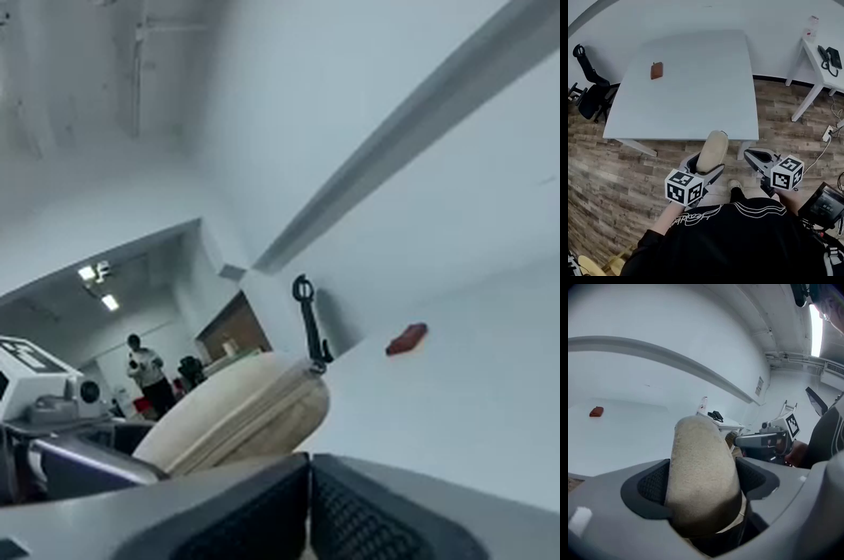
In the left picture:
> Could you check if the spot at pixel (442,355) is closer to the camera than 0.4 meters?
no
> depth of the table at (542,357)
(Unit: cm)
It's 39.6 centimeters away.
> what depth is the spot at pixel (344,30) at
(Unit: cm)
Roughly 106.0 centimeters from the viewpoint.
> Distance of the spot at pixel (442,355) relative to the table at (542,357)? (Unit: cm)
Roughly 25.6 centimeters in a straight line.
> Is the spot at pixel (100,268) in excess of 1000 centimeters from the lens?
no
